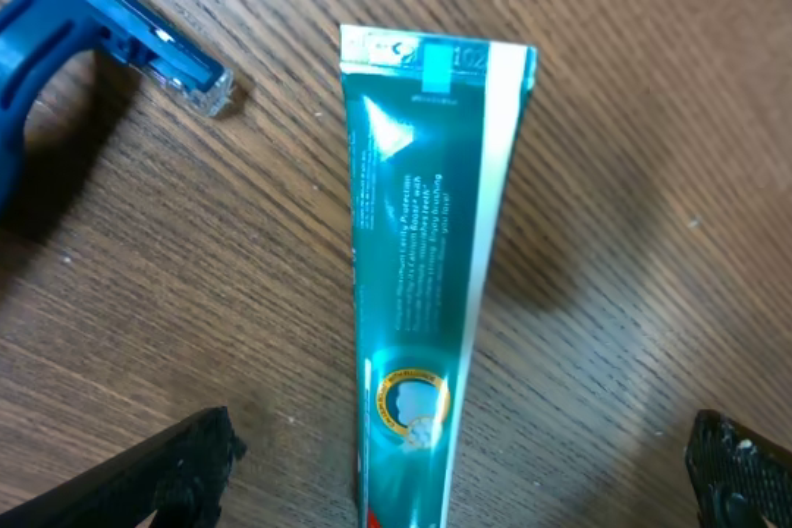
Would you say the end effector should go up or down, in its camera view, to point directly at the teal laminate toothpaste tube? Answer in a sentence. Pointing the TCP at the teal laminate toothpaste tube means moving it in the image up.
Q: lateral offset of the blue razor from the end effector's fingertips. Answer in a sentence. The lateral shift required before the jaws line up with the blue razor is 2.3 inches left.
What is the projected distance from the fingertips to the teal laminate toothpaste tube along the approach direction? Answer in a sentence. Along the tool axis, the teal laminate toothpaste tube sits beyond the tool tip by 0.7 inches.
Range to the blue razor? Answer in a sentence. Looking through the camera, the blue razor is about 2.7 inches away.
